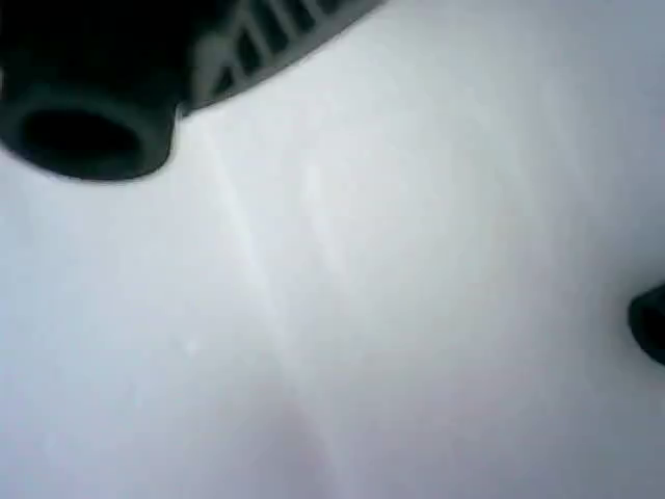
depth reading for point [496, 341]: 234 mm.
depth reading for point [117, 277]: 242 mm.
3D distance between point [30, 201] and point [496, 341]: 241 mm.
measured distance point [451, 351] to point [117, 277]: 173 mm.
